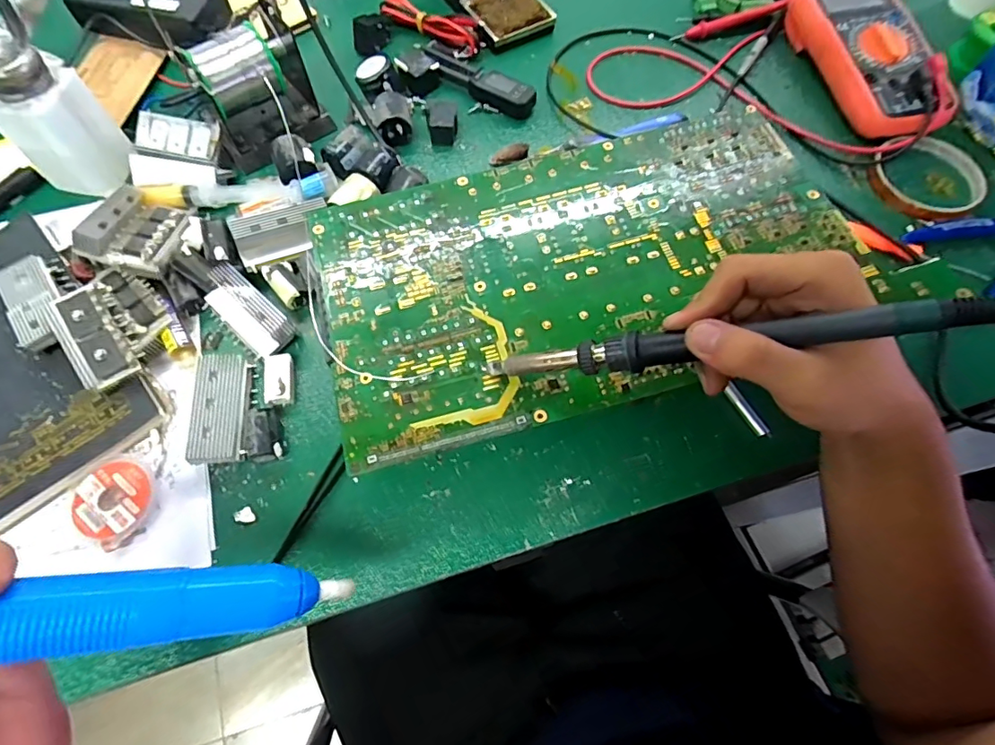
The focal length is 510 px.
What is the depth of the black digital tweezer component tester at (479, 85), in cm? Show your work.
Edge pixels: (421, 48), (536, 101)
Actual span ~ 11.2 cm
Apparent span = sqrt((536 - 421)**2 + (101 - 48)**2) = 127 px
Distance from the camera = focal length * actual span / apparent span = 510 * 11.2 / 127 = 45.0 cm
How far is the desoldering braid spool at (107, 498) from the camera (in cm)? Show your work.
Edge pixels: (146, 468), (80, 534)
Actual span ~ 5.5 cm
Apparent span = sqrt((146 - 80)**2 + (534 - 468)**2) = 93 px
Distance from the camera = focal length * actual span / apparent span = 510 * 5.5 / 93 = 30.2 cm
